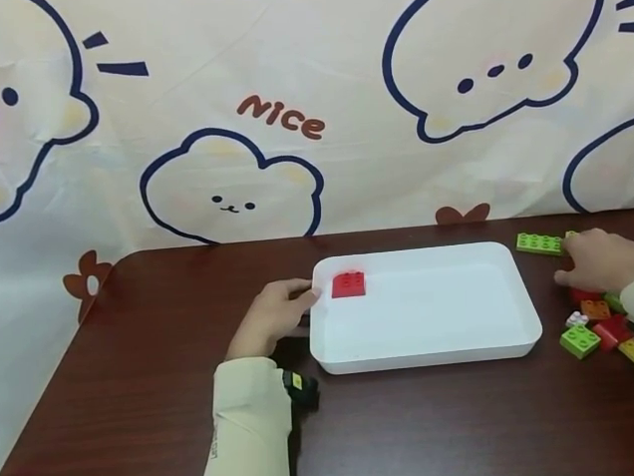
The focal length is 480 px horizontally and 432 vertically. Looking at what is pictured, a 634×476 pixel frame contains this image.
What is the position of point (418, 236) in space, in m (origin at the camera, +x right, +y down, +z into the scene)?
(0.161, -0.002, 0.738)

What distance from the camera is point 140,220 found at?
2.400 ft

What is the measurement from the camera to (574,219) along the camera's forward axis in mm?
714

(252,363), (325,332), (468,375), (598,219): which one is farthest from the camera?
(598,219)

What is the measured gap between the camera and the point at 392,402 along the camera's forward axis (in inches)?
20.45

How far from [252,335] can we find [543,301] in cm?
37.2

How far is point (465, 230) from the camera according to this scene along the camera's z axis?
0.737 meters

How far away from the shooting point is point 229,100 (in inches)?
22.85

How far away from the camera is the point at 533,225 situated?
718 millimetres

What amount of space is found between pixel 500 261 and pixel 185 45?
467 millimetres

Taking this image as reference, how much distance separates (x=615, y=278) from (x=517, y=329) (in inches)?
4.86

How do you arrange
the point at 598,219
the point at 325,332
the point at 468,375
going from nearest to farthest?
the point at 468,375
the point at 325,332
the point at 598,219

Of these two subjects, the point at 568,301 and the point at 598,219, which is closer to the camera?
the point at 568,301

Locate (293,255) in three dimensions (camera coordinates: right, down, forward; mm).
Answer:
(-34, 30, 726)

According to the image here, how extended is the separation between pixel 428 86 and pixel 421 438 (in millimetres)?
437

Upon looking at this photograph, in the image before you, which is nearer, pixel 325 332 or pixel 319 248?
pixel 325 332

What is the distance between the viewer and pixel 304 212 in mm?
718

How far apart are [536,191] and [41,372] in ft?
2.266

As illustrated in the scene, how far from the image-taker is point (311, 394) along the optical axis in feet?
1.742

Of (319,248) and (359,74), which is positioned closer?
(359,74)

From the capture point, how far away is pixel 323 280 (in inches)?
25.91

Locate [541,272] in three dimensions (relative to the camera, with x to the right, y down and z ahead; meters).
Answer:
(0.315, 0.055, 0.636)

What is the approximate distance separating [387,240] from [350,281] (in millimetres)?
126
